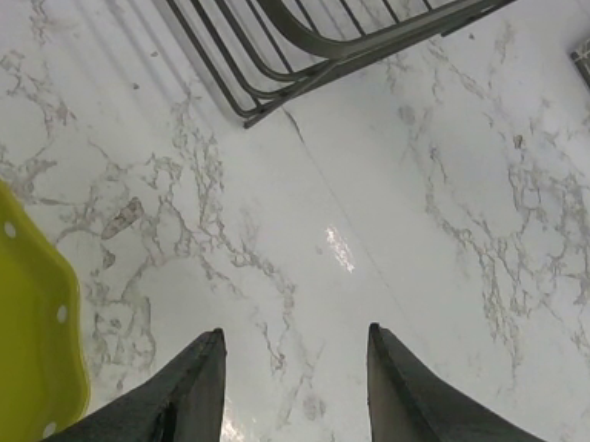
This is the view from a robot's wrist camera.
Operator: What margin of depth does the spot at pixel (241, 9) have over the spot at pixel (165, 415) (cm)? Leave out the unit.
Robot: 26.8
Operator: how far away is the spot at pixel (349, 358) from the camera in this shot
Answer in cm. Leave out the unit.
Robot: 32.2
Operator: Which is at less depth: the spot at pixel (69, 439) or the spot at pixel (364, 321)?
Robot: spot at pixel (69, 439)
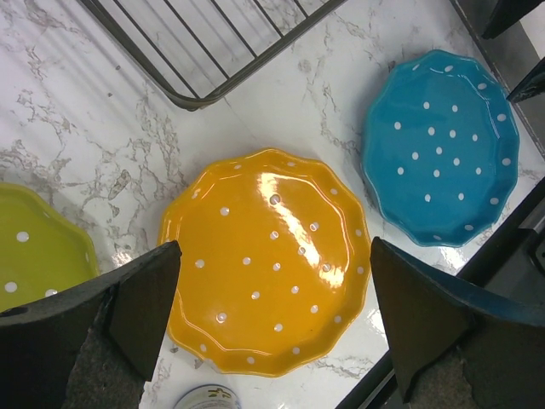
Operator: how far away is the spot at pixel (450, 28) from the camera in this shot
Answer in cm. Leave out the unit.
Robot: 35.8
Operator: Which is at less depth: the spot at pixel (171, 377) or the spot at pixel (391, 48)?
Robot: spot at pixel (171, 377)
